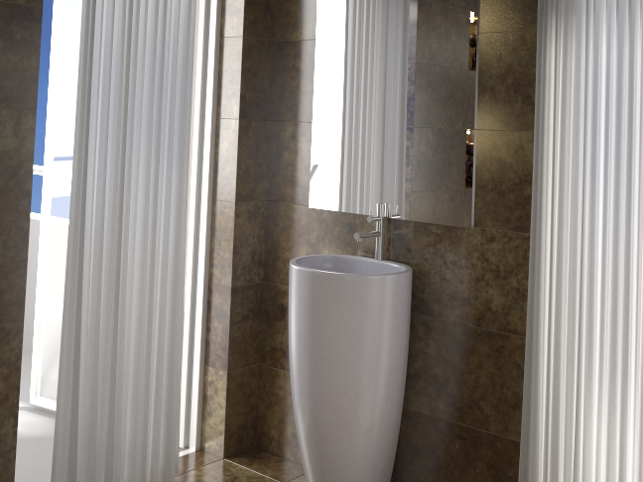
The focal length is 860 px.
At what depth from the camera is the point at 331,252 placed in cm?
364

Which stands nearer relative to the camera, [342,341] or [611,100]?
[611,100]

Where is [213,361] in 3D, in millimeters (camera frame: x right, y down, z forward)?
(-465, 504, 3837)

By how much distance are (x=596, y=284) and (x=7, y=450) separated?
203cm

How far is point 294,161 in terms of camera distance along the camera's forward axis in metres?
3.73

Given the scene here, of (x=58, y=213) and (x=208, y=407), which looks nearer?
(x=208, y=407)

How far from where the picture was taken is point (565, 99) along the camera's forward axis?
9.57 feet

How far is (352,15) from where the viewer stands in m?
3.46

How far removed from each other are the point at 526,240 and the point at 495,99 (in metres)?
0.51

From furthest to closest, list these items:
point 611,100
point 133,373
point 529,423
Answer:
point 133,373 > point 529,423 > point 611,100

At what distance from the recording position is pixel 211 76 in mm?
3688

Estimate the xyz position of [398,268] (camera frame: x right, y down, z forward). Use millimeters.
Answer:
(290, 95, 3359)

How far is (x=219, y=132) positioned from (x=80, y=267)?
38.1 inches

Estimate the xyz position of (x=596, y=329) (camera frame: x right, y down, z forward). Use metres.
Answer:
(0.90, 0.28, 2.98)

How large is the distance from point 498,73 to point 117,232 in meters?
1.51

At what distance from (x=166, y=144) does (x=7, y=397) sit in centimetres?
105

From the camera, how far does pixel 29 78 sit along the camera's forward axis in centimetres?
282

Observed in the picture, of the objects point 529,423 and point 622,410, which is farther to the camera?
point 529,423

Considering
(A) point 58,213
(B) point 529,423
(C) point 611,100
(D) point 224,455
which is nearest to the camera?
(C) point 611,100

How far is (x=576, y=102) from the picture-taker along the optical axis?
114 inches

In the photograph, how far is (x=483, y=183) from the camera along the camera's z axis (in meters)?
3.18

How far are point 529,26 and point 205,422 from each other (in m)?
2.16

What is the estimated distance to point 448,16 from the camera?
3192mm
